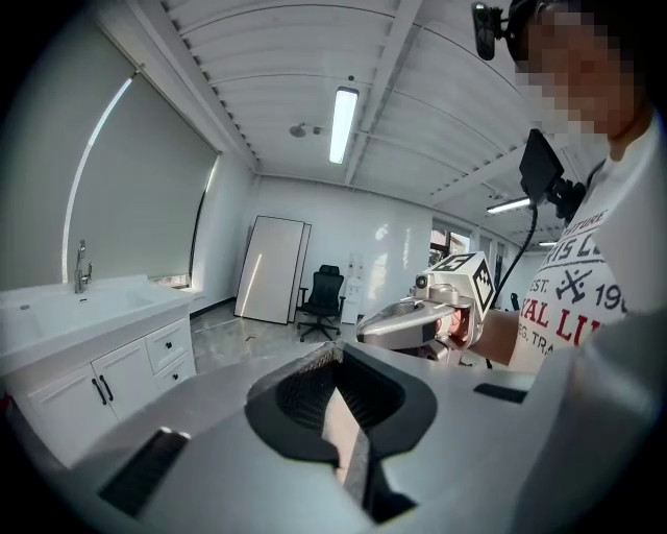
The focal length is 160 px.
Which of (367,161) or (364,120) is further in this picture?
(367,161)

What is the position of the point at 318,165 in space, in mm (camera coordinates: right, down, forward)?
(-315, -2003, 2803)

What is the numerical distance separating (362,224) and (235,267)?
281.8 cm

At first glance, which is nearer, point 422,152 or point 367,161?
point 422,152

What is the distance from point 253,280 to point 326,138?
2606 millimetres

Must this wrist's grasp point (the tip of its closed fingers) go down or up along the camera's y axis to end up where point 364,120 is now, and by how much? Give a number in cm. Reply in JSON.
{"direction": "up", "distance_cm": 173.4}

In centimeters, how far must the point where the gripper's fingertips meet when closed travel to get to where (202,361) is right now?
187.3

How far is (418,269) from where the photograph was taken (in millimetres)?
3334

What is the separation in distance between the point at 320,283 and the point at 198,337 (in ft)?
6.461

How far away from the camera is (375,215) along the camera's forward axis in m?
3.245

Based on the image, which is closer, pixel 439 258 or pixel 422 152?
pixel 422 152

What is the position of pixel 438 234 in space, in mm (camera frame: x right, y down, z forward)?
(2767, -854, 3711)

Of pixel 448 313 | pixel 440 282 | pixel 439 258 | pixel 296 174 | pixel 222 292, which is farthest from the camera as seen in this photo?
pixel 439 258

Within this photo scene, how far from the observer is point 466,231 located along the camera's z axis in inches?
148.55

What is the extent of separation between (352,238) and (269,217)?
1.689 meters

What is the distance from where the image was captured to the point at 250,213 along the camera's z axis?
9.974 feet

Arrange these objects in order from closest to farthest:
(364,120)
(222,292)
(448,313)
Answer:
(448,313) → (364,120) → (222,292)

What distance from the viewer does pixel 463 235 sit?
12.337 ft

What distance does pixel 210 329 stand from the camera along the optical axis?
5.674 feet

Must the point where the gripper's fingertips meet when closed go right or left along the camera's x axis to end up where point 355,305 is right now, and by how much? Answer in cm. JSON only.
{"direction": "right", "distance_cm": 40.8}

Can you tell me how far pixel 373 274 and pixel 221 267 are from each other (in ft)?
9.628

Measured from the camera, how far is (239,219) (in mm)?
2826

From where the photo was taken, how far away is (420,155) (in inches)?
80.25

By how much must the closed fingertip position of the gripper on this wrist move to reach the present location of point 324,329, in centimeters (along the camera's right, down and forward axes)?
(-15.3, 89.1, 215.2)

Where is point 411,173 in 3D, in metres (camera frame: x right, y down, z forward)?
(1.451, -1.751, 2.555)

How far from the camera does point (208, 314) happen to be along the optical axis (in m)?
2.121

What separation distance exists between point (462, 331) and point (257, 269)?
2832 mm
